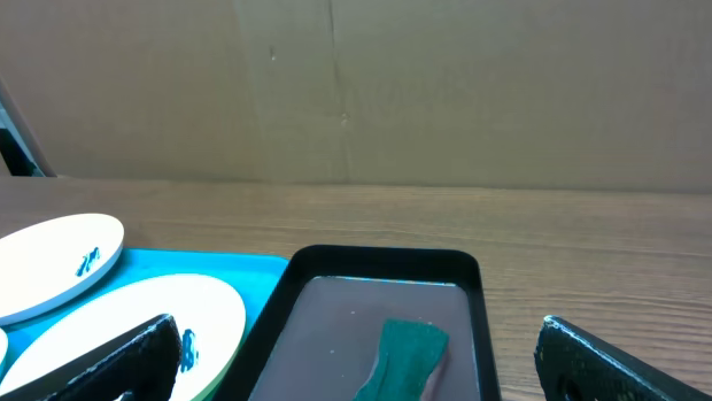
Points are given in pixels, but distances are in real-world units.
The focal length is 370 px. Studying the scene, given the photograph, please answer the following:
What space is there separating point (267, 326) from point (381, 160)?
361mm

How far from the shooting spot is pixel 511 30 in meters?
0.48

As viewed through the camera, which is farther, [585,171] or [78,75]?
[78,75]

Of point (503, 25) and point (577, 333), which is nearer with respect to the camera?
point (577, 333)

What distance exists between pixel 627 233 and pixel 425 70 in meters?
0.33

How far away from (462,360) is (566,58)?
16.14 inches

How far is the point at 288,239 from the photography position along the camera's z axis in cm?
49.6

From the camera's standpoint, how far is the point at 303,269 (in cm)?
39.5

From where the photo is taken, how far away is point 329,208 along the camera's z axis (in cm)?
57.0

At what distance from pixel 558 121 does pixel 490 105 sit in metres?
0.10

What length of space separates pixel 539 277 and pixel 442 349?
6.64 inches

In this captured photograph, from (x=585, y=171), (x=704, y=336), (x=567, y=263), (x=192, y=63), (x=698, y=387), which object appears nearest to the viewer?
(x=698, y=387)

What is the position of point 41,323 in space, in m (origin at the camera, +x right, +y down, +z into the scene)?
(-0.319, 0.125, 0.375)

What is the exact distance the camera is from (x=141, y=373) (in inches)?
3.12

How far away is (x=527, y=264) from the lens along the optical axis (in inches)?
16.08

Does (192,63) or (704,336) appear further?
(192,63)

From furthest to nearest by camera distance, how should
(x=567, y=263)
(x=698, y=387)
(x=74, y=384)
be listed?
1. (x=567, y=263)
2. (x=698, y=387)
3. (x=74, y=384)

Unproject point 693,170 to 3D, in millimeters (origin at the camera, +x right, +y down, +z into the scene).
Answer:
(463, -41, 507)

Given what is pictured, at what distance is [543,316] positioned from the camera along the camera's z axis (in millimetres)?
337

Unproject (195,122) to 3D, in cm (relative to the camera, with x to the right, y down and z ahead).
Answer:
(-28.9, -14.1, 66.9)

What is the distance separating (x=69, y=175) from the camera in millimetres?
823

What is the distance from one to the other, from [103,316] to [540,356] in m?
0.40

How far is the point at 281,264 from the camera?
16.62 inches
